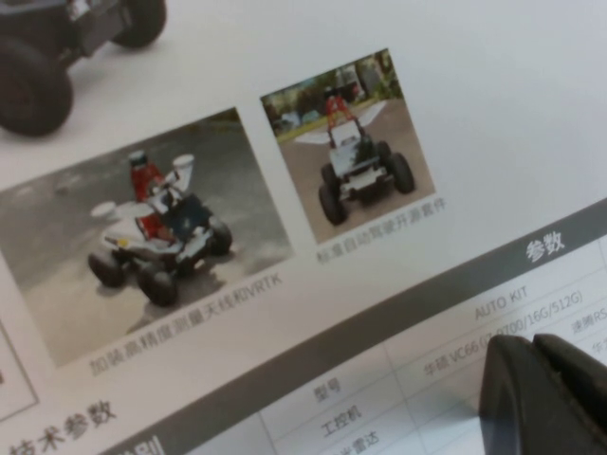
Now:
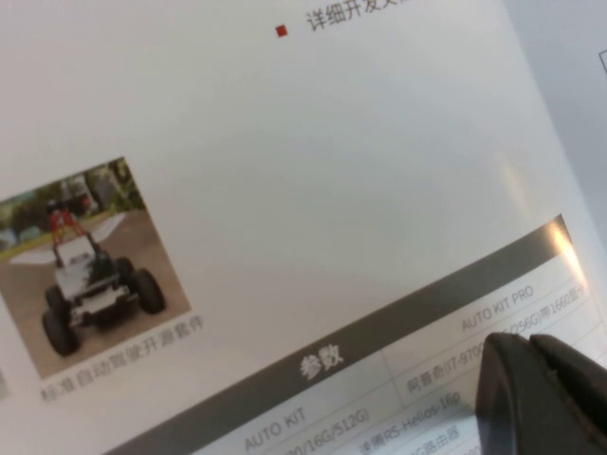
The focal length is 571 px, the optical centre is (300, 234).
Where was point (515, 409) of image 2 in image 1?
on the gripper
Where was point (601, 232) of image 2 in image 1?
out of view
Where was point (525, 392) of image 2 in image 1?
on the gripper
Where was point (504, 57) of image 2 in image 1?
out of view
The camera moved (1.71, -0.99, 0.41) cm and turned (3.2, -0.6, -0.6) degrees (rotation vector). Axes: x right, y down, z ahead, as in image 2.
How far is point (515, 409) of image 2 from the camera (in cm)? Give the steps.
Match in image 1: it moves with the camera, so can't triangulate
Depth by eye ≈ 8.4 cm
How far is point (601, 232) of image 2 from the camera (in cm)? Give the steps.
Match in image 1: out of view, so can't triangulate
Depth by eye ≈ 16.0 cm
